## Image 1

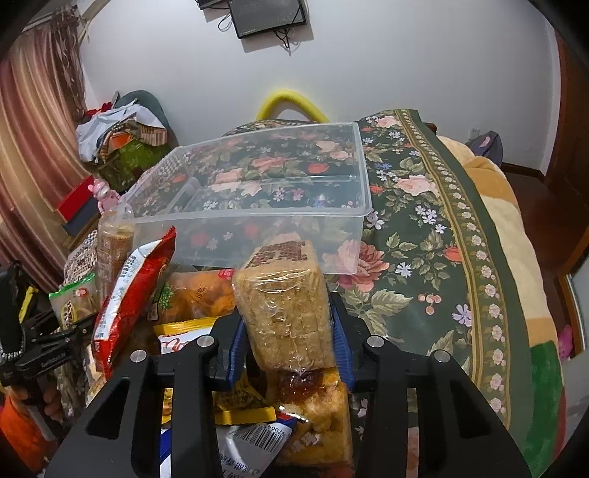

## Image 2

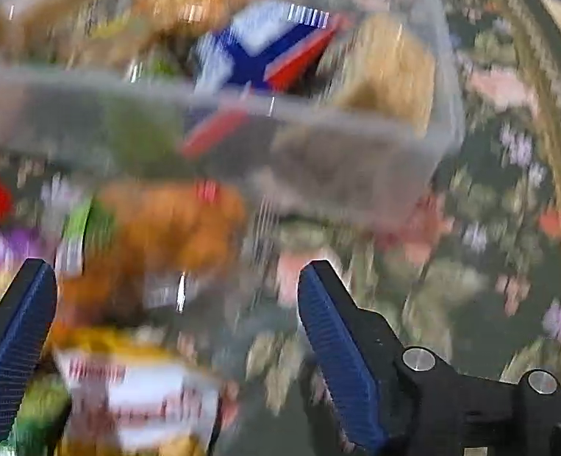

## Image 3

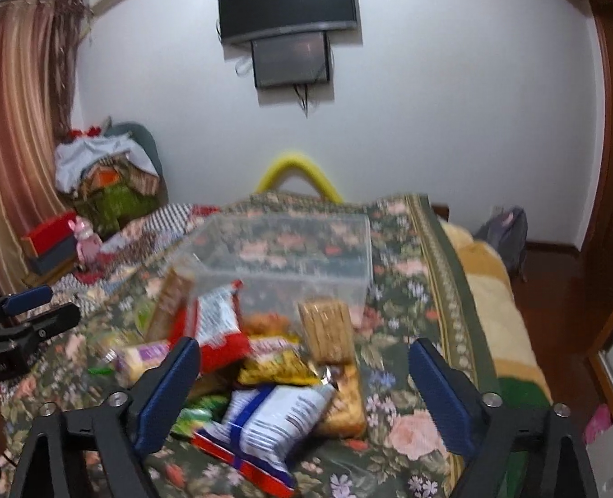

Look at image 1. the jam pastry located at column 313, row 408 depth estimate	9.4cm.
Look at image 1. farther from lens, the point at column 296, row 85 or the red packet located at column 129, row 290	The point at column 296, row 85.
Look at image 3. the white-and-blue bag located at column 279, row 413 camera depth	16.4cm.
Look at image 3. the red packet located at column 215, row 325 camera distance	22.7cm.
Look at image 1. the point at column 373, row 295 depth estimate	16.0cm.
